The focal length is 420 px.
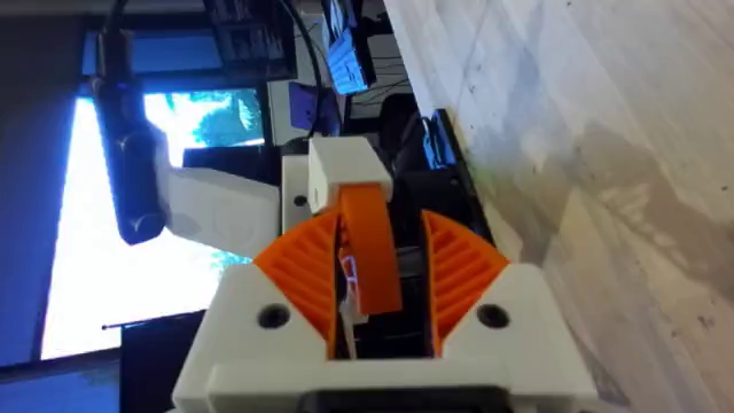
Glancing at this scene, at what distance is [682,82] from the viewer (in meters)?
0.17

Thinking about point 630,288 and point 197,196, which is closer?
point 630,288

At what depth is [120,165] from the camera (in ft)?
0.88

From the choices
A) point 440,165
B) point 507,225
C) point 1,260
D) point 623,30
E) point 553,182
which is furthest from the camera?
point 1,260

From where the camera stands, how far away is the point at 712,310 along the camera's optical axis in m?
0.18

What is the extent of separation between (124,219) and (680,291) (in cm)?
31.8

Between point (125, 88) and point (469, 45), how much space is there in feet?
0.81

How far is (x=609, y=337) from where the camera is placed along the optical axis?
241mm

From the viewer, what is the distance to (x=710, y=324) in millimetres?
183

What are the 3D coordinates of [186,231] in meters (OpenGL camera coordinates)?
(-0.128, -0.021, -0.289)

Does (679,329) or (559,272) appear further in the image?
(559,272)

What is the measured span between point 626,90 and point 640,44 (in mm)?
21

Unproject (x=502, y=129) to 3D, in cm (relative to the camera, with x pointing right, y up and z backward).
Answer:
(9.6, 5.2, -30.6)

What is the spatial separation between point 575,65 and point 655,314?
13.5 centimetres

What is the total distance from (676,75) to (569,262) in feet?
0.41

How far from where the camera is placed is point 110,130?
267 mm

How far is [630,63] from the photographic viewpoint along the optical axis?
19.6cm

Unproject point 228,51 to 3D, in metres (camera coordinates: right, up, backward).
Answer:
(-0.331, 0.346, -0.969)

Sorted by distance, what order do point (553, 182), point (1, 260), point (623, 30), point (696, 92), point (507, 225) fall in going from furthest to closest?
point (1, 260) > point (507, 225) > point (553, 182) > point (623, 30) > point (696, 92)

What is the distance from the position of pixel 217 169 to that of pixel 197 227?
0.04 m

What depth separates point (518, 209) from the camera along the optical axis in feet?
1.00

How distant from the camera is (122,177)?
27.0 centimetres

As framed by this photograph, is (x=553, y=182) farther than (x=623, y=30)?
Yes
